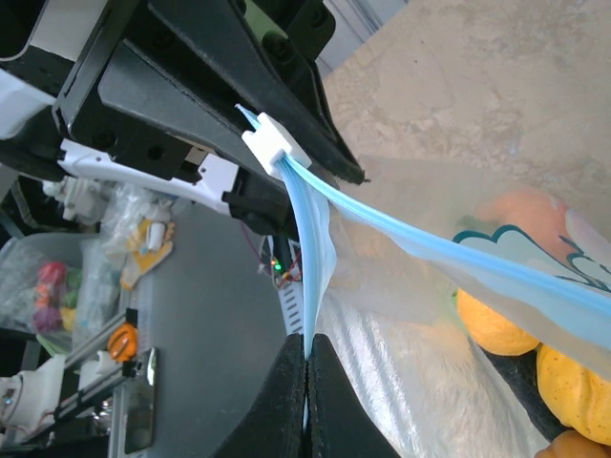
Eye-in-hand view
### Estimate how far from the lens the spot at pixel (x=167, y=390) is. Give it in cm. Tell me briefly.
The spot at pixel (x=167, y=390) sits 63 cm from the camera.

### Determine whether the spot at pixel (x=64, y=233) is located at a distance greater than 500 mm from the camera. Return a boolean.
true

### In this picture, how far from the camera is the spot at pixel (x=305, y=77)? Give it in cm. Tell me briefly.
The range from the camera to the spot at pixel (x=305, y=77) is 13 cm.

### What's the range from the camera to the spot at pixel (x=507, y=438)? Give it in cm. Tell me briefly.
In this image, the depth of the spot at pixel (x=507, y=438) is roughly 31 cm.

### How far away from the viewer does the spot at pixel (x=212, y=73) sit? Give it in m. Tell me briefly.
The distance between the lens and the spot at pixel (x=212, y=73) is 0.11 m.

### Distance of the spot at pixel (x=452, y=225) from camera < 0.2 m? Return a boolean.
false

